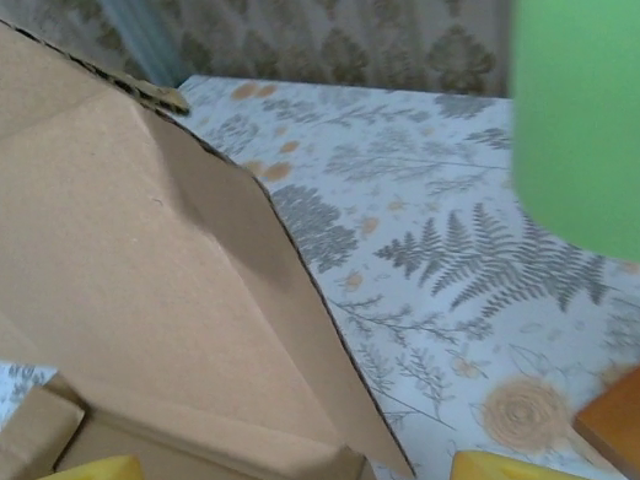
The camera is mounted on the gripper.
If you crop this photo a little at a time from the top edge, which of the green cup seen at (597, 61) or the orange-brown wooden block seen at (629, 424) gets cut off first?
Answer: the green cup
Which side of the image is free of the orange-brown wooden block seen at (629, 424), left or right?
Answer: left
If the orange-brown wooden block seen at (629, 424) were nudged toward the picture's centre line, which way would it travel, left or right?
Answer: left
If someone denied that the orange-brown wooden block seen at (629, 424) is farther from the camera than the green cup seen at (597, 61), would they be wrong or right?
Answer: wrong
